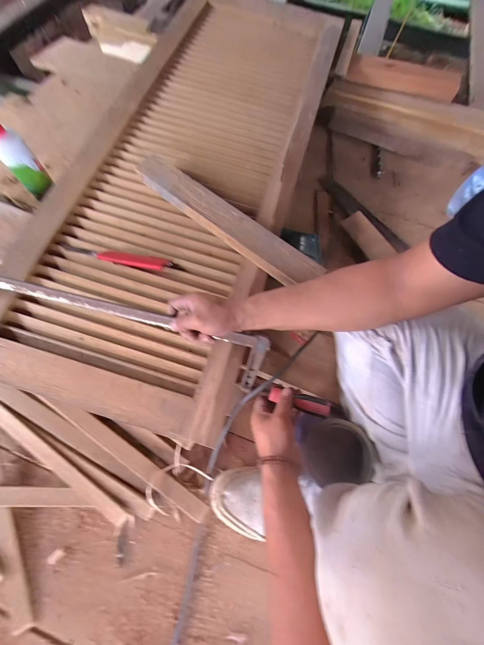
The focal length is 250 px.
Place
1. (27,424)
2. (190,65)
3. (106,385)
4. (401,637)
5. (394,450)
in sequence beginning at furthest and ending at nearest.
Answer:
(190,65) > (27,424) > (106,385) > (394,450) > (401,637)

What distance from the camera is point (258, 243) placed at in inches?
19.12

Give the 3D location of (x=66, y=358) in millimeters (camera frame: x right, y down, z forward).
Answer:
(-305, 62, 437)

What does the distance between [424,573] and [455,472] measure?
0.255 metres

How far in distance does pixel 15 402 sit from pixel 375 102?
129.2 centimetres

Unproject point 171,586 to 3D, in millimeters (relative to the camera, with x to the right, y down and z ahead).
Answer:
(-121, 455, 432)

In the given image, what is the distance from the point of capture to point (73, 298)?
1.365ft

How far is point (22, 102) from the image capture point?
834mm

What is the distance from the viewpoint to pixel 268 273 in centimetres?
50.9

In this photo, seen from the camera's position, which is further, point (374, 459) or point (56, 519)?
point (56, 519)

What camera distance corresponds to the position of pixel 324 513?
0.930 feet

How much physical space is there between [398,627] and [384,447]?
0.321 metres

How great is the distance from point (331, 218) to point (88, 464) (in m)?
0.820

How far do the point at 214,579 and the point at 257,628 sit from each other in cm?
9.8

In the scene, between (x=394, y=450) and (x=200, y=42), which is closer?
(x=394, y=450)

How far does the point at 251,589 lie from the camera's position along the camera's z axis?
0.435m

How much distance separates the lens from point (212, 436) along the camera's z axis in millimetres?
416

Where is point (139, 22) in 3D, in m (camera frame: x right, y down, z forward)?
(-0.375, -1.100, 0.919)

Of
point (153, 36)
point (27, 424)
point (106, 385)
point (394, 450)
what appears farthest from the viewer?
point (153, 36)

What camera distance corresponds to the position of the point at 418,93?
0.831m

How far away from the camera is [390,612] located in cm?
11.8

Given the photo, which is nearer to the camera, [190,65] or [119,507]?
[119,507]

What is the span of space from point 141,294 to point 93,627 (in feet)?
1.841
